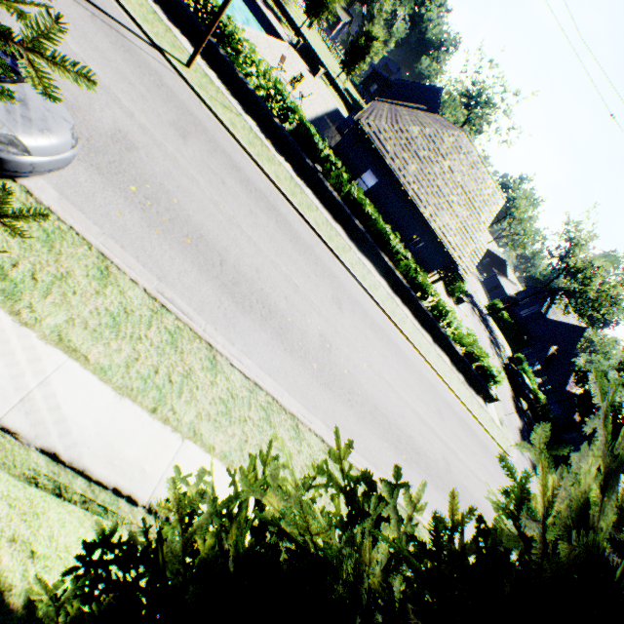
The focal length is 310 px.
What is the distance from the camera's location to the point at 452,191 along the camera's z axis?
20047mm

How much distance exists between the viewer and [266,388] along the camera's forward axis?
7.50 metres

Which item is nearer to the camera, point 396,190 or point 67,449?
point 67,449

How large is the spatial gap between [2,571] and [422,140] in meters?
22.6

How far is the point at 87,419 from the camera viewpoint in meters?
4.59

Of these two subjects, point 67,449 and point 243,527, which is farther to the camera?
point 67,449

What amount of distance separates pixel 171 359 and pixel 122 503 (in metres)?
2.41

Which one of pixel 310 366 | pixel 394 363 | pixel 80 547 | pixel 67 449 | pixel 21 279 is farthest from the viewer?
pixel 394 363

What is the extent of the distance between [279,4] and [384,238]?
38.7 m

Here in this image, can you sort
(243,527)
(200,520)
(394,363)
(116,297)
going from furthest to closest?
(394,363) > (116,297) > (243,527) > (200,520)

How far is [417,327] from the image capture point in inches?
747

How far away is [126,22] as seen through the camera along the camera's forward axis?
10.7 metres

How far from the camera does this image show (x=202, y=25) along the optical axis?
13.7 meters

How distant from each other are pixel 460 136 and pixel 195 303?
21.2 meters

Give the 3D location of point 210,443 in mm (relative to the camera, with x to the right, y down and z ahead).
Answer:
(-1897, 2441, 5809)

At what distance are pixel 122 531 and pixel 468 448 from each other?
53.2 feet

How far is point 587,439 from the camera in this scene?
39.2 m

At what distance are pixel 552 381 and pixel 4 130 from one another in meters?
60.4

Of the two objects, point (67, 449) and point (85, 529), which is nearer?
point (85, 529)

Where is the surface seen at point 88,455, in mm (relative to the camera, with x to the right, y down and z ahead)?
(-3160, 2031, 4406)

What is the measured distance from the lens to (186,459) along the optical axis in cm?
537

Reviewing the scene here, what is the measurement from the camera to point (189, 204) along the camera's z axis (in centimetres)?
872

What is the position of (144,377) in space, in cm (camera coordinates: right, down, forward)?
(-294, 116, 548)
